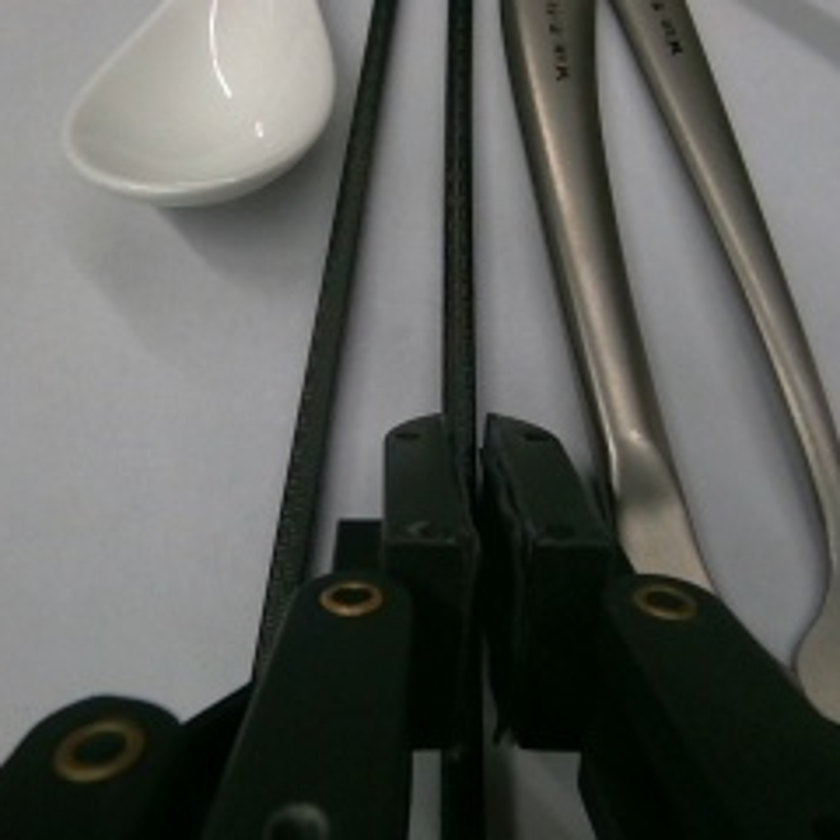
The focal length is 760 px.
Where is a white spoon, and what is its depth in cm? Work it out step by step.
Location: (208, 96)
Endpoints: (75, 103), (330, 103)
Size in the image = 330 - 75 = 255 px
True size ≈ 4.2 cm
Depth = focal length · true size / size in the image = 760 · 4.2 / 255 = 12.5 cm
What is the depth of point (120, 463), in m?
0.117
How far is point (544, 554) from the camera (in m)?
0.068
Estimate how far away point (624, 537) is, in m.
0.105
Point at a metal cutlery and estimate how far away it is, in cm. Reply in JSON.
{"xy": [593, 264], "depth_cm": 11.9}
